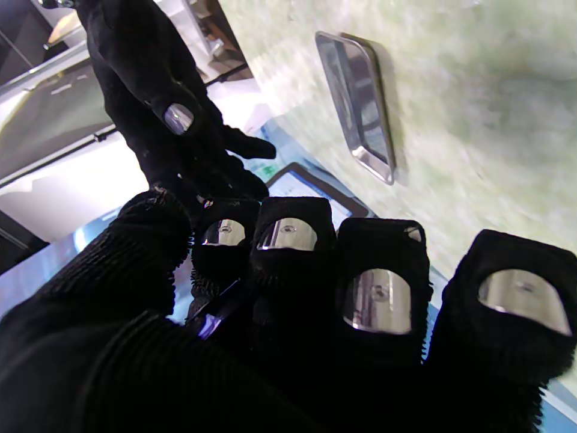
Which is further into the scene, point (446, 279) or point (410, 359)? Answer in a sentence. I think point (446, 279).
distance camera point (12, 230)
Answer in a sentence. That's 3099 millimetres.
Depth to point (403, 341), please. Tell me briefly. 66 millimetres.
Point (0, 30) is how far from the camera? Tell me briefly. 3802 millimetres, roughly.
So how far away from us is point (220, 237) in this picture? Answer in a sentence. That's 107 millimetres.
